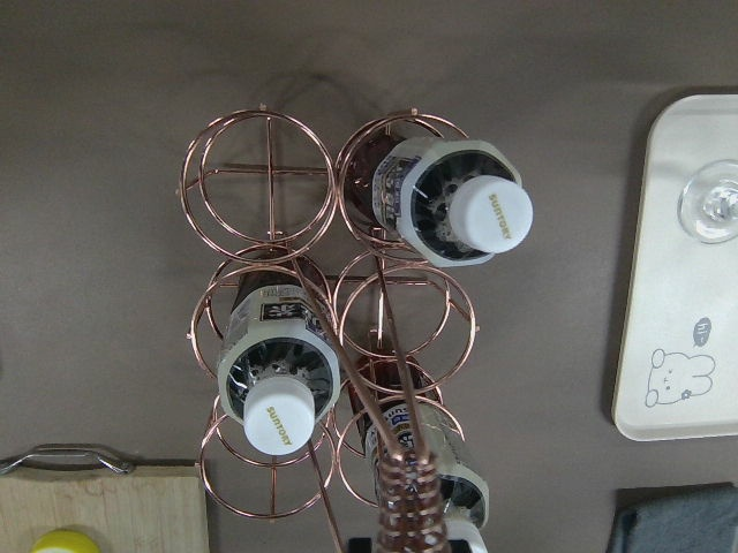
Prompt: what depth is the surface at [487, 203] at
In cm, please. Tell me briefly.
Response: Measured from the camera, the surface at [487, 203] is 20.8 cm away.

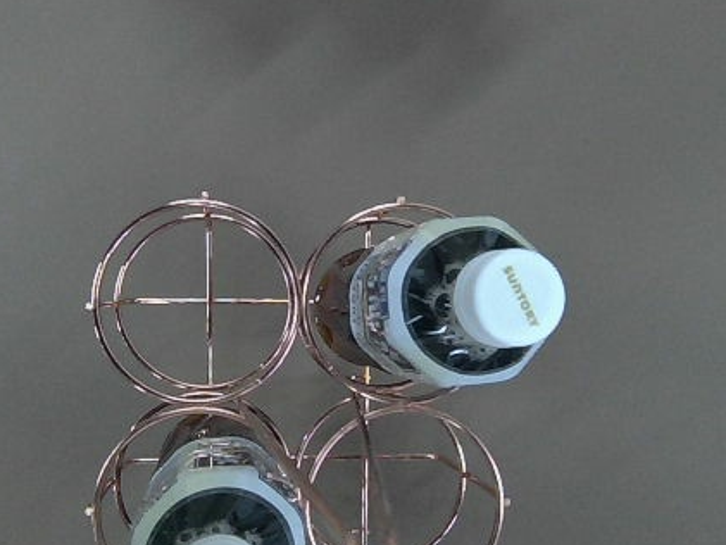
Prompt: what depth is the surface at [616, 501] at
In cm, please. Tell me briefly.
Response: Measured from the camera, the surface at [616, 501] is 50.6 cm away.

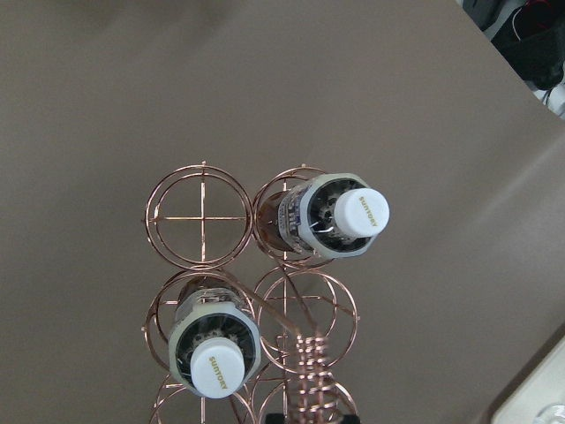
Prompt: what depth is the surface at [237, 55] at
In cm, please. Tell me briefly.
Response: Measured from the camera, the surface at [237, 55] is 51.2 cm away.

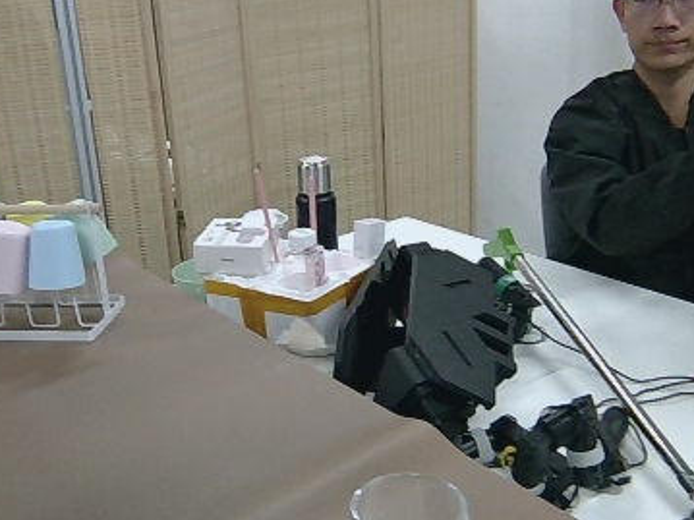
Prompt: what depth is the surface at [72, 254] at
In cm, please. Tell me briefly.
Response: Measured from the camera, the surface at [72, 254] is 117.8 cm away.

